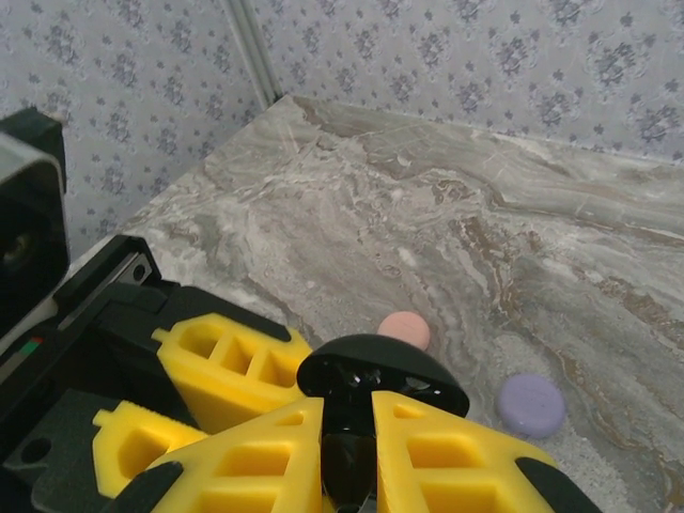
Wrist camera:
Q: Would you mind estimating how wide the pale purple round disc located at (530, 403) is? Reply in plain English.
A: About 1.9 inches.
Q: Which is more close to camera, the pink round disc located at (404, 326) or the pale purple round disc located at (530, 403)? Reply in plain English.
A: The pale purple round disc is in front.
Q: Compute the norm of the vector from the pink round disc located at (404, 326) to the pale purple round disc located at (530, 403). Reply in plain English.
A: approx 4.9 inches
